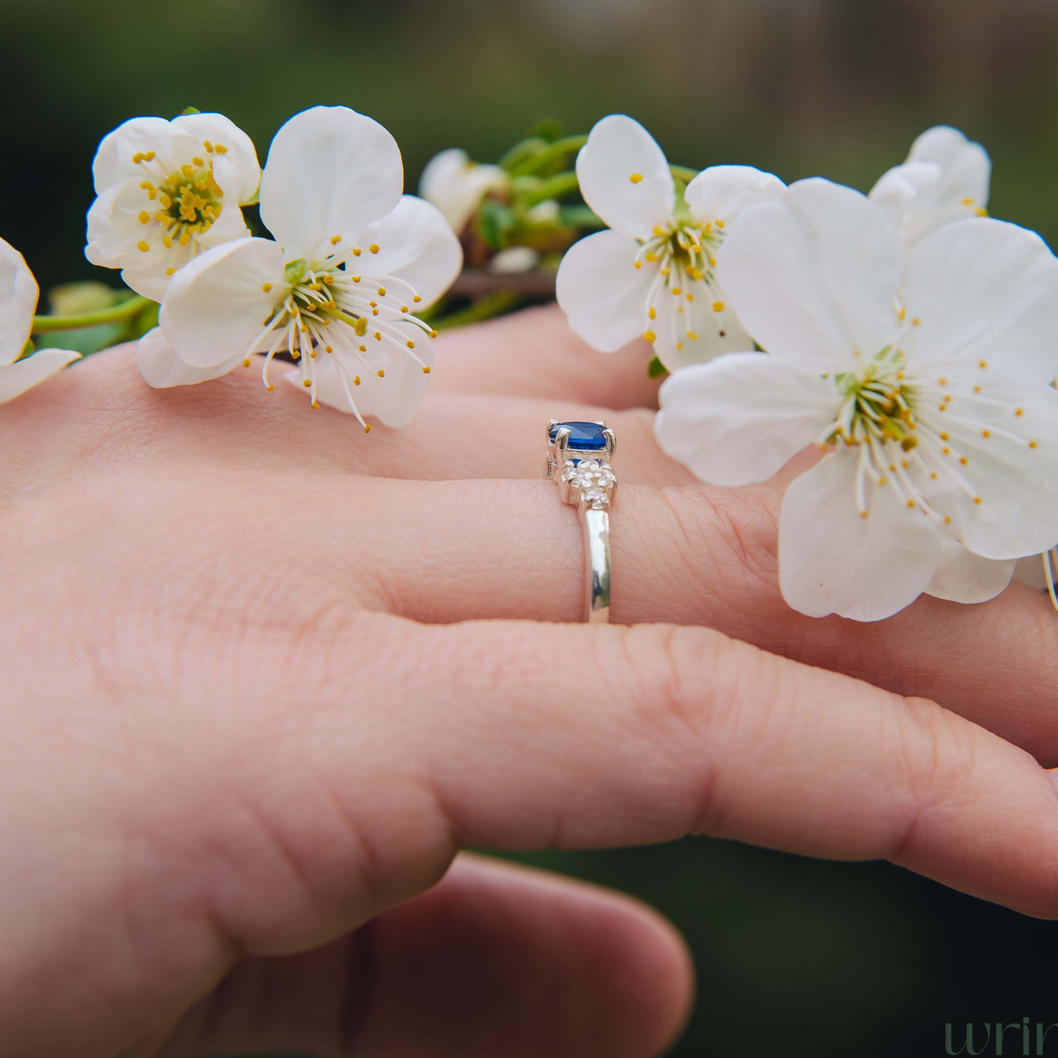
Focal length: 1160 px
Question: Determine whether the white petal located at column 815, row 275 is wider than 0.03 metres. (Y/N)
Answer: N.

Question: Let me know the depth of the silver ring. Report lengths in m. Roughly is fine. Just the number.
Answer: 0.12

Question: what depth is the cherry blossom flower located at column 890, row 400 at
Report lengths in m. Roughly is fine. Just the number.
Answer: 0.10

